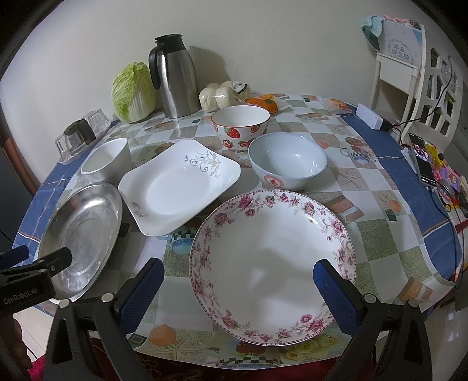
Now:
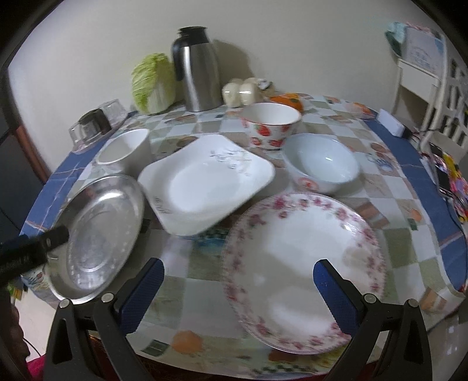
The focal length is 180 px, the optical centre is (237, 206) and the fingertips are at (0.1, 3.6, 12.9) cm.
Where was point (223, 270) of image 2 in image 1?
[191, 266]
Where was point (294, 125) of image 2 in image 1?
[263, 125]
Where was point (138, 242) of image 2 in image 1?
[118, 245]
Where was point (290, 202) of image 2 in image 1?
[256, 200]
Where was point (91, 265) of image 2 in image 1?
[79, 269]
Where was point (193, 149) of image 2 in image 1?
[168, 154]
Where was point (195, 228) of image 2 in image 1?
[166, 228]
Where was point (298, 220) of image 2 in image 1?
[265, 217]
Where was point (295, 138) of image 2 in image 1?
[262, 138]
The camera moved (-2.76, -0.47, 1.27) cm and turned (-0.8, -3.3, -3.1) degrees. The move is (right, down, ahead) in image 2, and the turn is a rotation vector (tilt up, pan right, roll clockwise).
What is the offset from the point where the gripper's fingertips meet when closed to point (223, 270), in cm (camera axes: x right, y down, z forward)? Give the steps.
In image 1: (191, 266)
Lens distortion: too large to triangulate
Depth ≈ 16.2 cm
Right of the camera ≈ -1.3 cm
Down from the camera ≈ 6.0 cm
Offset = (right, down, depth) - fingertips = (-1.3, 6.0, 16.2) - (0.1, 3.6, 12.9) = (-1.4, 2.4, 3.3) cm
Between the fingers? no
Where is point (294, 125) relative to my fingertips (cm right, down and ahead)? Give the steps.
In image 1: (263, 125)
Lens distortion: too large to triangulate
Depth ≈ 27.2 cm
Right of the camera ≈ 9.6 cm
Down from the camera ≈ -13.7 cm
Offset = (right, down, depth) - fingertips = (9.6, -13.7, 27.2) - (0.1, 3.6, 12.9) = (9.5, -17.3, 14.3) cm
Between the fingers? no
